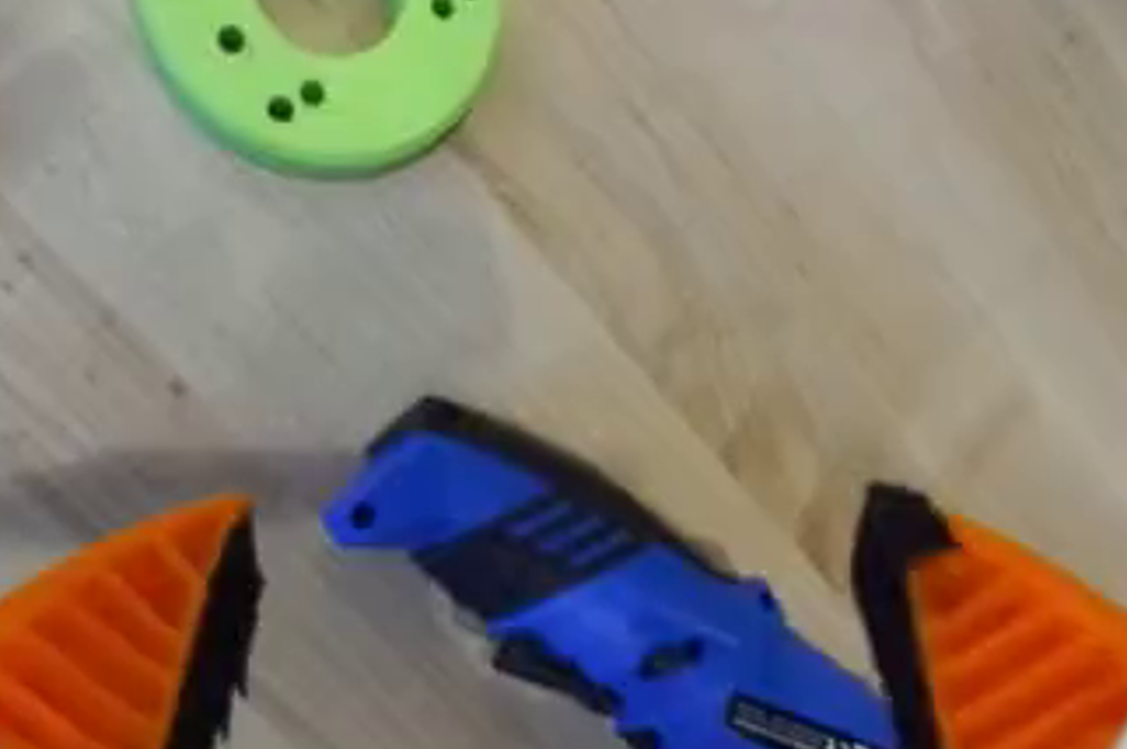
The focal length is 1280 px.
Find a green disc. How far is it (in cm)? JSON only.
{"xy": [323, 113], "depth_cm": 30.5}
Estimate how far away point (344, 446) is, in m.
0.33
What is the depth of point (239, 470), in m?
0.32
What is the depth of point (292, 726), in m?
0.32
